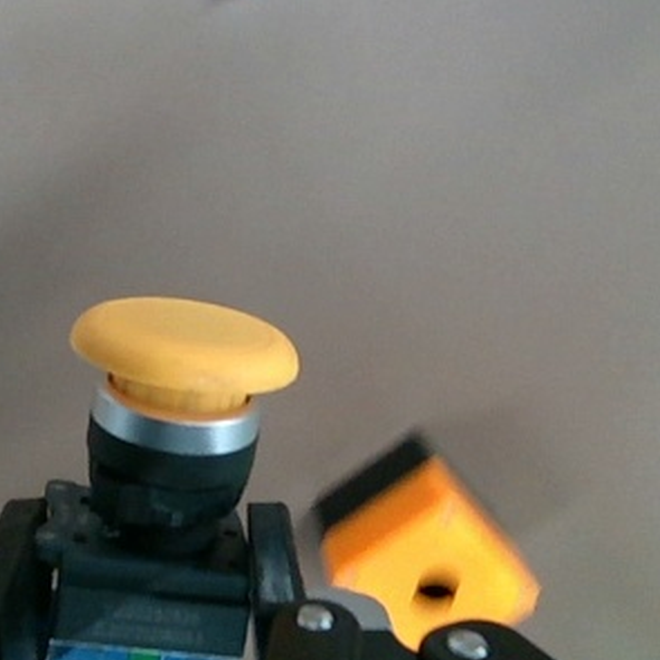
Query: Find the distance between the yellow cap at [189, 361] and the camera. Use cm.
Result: The yellow cap at [189, 361] sits 13.8 cm from the camera.
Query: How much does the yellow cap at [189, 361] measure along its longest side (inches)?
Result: The maximum extent of the yellow cap at [189, 361] is roughly 1.5 in.
